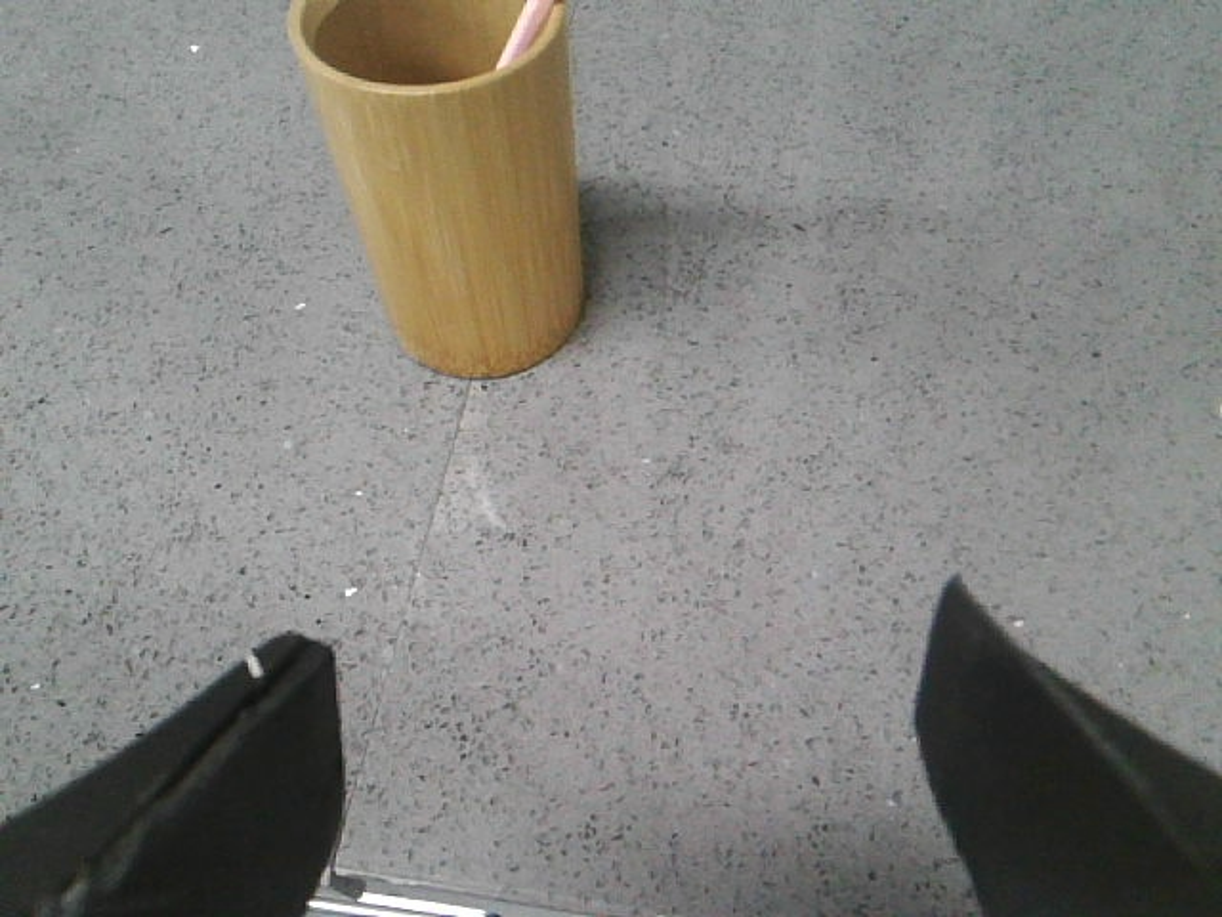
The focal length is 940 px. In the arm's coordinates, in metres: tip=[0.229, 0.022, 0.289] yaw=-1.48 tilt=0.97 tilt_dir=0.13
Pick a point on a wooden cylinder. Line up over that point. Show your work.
Wooden cylinder: pixel (451, 148)
Going straight down, the gripper lands: below the picture
Offset right in the picture ≈ -0.051 m
Offset up in the picture ≈ 0.186 m
Picture right, in the arm's axes = (cos(yaw), sin(yaw)) = (cos(-1.48), sin(-1.48)) = (0.091, -0.996)
Picture up, in the arm's axes = (-sin(yaw), cos(yaw)) = (0.996, 0.091)
Move = offset right * picture right + offset up * picture up = -0.051 * (0.091, -0.996) + 0.186 * (0.996, 0.091) = (0.181, 0.068) m
Target = tip + move = (0.229, 0.022) + (0.181, 0.068) = (0.410, 0.090) m
Length of the move = sqrt(0.181^2 + 0.068^2) = 0.193 m
Lined up before the move (within 0.02 m)? 0.193 >= 0.02, so no
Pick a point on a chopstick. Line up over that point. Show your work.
Chopstick: pixel (520, 39)
Going straight down, the gripper lands: below the picture
Offset right in the picture ≈ -0.032 m
Offset up in the picture ≈ 0.224 m
Picture right, in the arm's axes = (cos(yaw), sin(yaw)) = (cos(-1.48), sin(-1.48)) = (0.091, -0.996)
Picture up, in the arm's axes = (-sin(yaw), cos(yaw)) = (0.996, 0.091)
Move = offset right * picture right + offset up * picture up = -0.032 * (0.091, -0.996) + 0.224 * (0.996, 0.091) = (0.220, 0.052) m
Target = tip + move = (0.229, 0.022) + (0.220, 0.052) = (0.449, 0.074) m
Length of the move = sqrt(0.220^2 + 0.052^2) = 0.226 m
Lined up before the move (within 0.02 m)? 0.226 >= 0.02, so no
